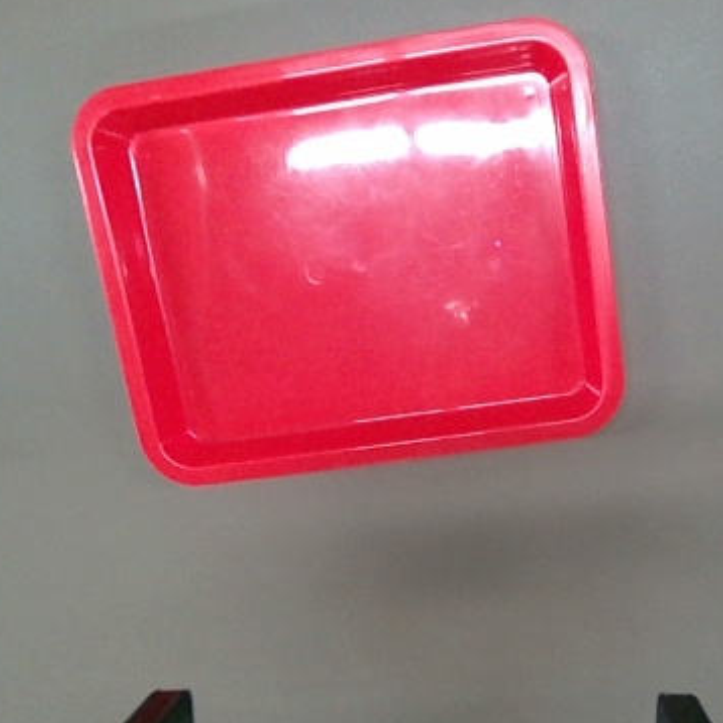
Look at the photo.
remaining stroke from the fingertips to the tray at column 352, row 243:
0.38 meters
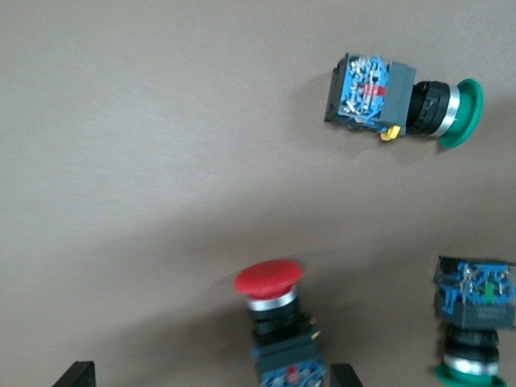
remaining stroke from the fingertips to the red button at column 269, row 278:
0.06 meters
